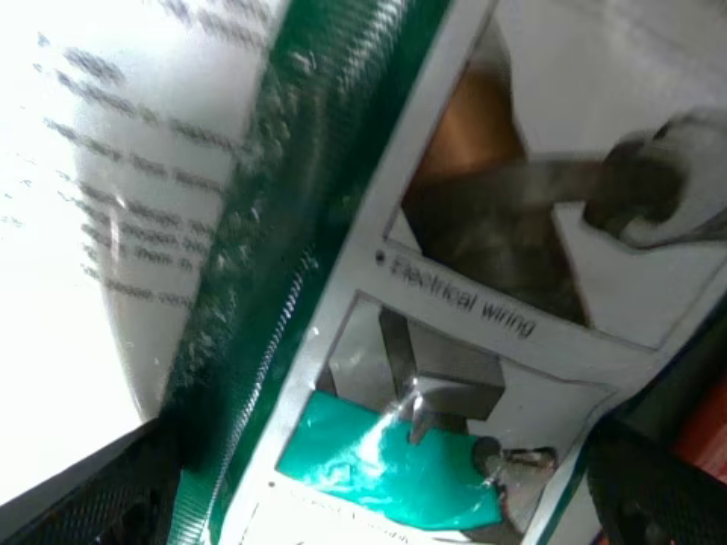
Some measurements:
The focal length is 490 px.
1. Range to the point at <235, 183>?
Roughly 77 mm.
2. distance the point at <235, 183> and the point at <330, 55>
Roughly 24 mm.
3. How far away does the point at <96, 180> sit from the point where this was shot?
Roughly 78 mm.
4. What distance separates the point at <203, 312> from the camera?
Roughly 85 mm.
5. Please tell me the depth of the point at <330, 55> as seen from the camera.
Roughly 69 mm.
